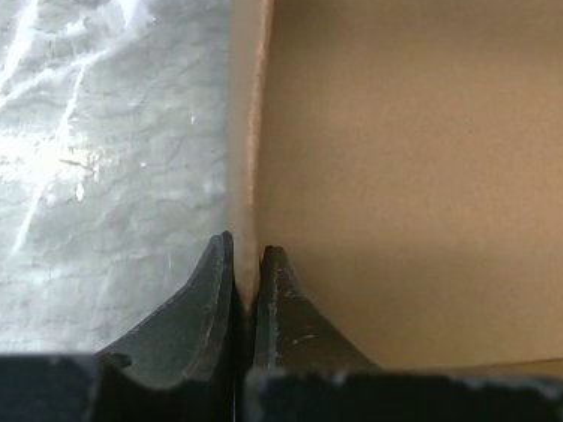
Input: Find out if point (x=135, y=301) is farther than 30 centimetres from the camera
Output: no
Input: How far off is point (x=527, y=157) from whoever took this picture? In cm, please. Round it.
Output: I'd estimate 20 centimetres.
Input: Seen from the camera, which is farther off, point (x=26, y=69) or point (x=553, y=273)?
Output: That's point (x=553, y=273).
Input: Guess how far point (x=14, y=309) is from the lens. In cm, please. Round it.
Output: I'd estimate 16 centimetres.
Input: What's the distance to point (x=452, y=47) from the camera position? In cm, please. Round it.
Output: Maybe 19 centimetres.
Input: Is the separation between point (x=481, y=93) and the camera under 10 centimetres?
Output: no
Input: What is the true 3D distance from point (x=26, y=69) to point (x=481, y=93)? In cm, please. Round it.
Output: Approximately 14 centimetres.
